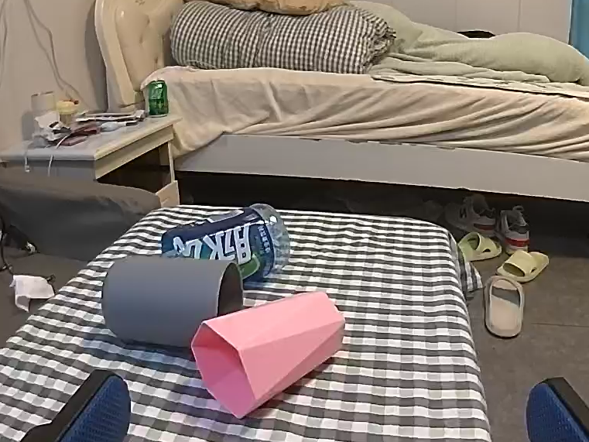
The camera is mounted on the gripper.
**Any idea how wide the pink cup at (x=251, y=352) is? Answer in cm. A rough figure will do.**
6 cm

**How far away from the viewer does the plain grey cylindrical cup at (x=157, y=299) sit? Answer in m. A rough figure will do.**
0.34 m

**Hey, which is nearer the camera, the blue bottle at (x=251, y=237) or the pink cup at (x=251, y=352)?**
the pink cup

